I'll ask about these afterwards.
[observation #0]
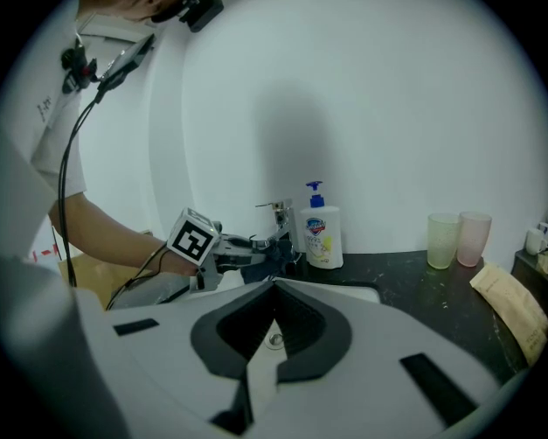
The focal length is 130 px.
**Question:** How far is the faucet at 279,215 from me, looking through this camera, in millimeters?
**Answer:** 335 millimetres

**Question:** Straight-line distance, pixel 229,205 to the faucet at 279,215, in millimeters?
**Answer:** 290 millimetres

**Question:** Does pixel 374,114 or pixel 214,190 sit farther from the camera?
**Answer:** pixel 214,190

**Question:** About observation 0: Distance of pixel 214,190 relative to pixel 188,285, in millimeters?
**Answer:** 405 millimetres

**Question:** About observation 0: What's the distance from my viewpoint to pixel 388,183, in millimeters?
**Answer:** 265 millimetres

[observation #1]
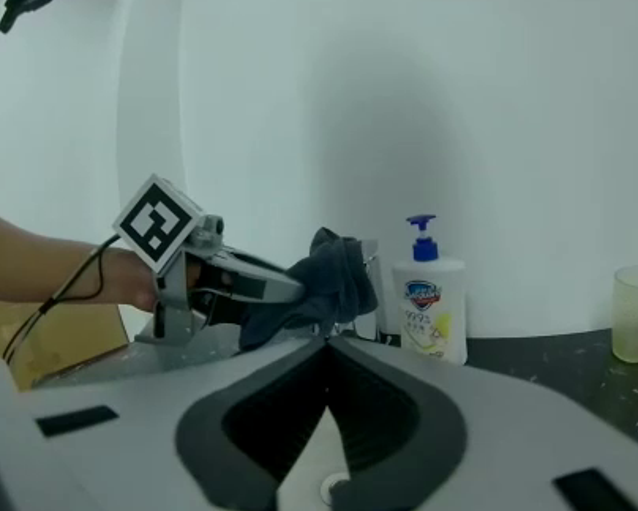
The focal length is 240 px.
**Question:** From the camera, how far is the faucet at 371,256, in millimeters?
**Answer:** 337 millimetres

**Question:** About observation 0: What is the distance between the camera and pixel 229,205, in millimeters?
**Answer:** 537 millimetres

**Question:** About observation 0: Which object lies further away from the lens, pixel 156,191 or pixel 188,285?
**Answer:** pixel 156,191

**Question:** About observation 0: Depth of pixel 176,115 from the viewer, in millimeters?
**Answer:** 534 millimetres

